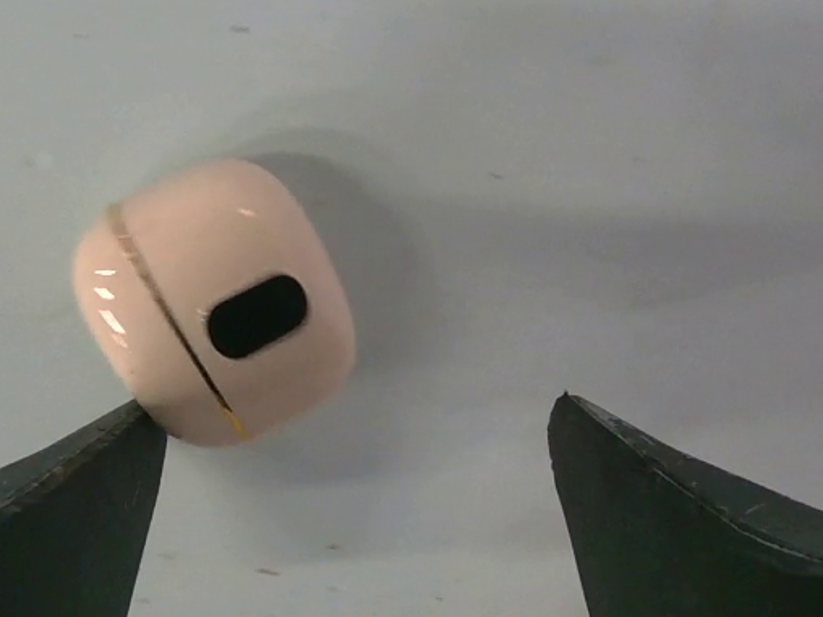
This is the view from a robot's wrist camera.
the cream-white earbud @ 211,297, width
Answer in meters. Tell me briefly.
Maybe 0.042 metres.
